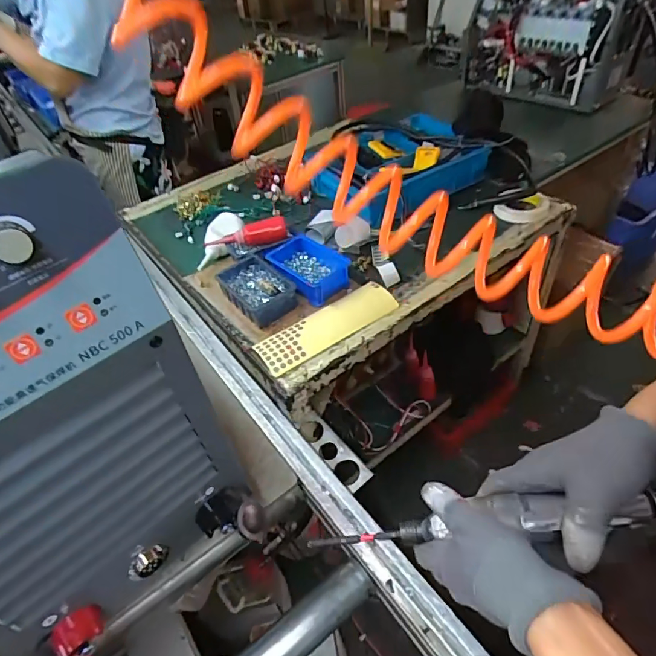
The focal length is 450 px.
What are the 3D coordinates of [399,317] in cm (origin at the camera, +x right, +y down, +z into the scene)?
(12.6, -1.9, 78.8)

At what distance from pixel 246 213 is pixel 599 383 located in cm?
129.7

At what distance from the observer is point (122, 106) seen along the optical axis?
1.258 metres

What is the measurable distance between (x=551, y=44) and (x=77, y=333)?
166.0 cm

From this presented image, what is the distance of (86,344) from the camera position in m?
0.312

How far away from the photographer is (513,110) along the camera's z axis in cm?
142.6

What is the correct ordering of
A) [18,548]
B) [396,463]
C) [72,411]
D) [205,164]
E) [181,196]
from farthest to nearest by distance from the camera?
[205,164], [396,463], [181,196], [18,548], [72,411]

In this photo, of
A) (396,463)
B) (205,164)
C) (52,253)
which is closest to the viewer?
(52,253)

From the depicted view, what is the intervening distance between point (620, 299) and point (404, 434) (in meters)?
1.325

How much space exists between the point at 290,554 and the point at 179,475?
618 millimetres

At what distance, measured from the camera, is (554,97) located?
1.452 metres

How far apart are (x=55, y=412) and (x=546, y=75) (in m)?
1.708

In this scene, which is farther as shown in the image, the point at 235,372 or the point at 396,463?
the point at 396,463

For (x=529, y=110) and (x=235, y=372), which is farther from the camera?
(x=529, y=110)

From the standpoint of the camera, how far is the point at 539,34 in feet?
4.602

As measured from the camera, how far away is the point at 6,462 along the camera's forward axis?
313mm

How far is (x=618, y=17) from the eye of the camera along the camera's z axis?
1.285m

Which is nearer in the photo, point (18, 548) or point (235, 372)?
point (18, 548)

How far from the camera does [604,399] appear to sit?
1.527m

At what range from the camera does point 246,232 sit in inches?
35.36

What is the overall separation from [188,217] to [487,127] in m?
0.809

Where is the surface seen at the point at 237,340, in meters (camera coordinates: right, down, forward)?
(-0.158, 0.023, 0.777)

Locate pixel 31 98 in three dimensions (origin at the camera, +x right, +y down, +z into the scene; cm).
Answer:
(-114.2, -88.6, 172.9)
